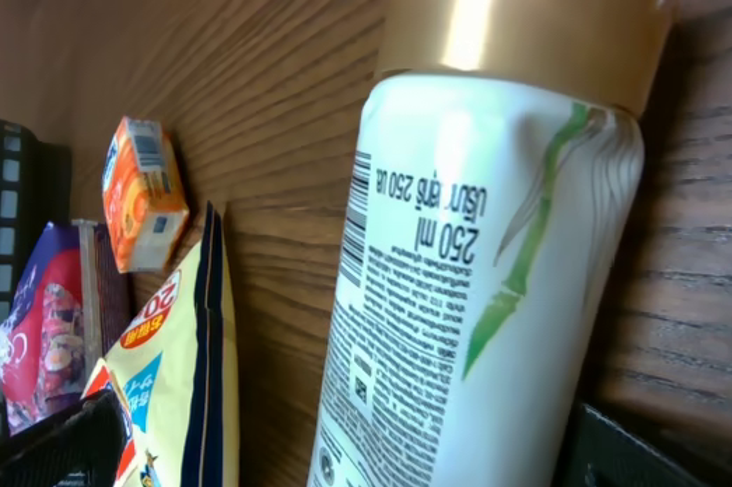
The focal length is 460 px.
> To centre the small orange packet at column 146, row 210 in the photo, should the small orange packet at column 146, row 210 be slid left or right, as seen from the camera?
right
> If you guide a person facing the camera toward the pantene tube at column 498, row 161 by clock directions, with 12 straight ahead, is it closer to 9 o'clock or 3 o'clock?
9 o'clock
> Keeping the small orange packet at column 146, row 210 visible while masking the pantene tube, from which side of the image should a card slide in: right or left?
right
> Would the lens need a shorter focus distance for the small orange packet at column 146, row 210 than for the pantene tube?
no
